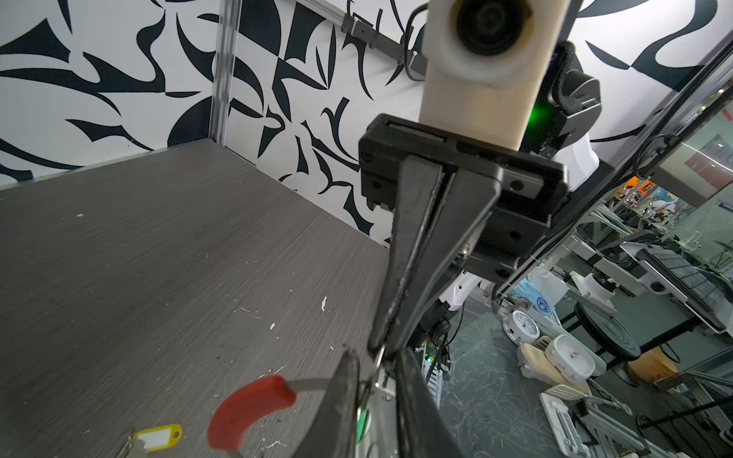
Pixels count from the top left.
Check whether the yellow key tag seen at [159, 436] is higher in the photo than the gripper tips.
no

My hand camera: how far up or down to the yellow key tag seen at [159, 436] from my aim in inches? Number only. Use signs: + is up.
-10.4

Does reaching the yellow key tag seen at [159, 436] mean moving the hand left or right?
left

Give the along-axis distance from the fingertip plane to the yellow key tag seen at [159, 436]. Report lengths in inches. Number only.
4.2

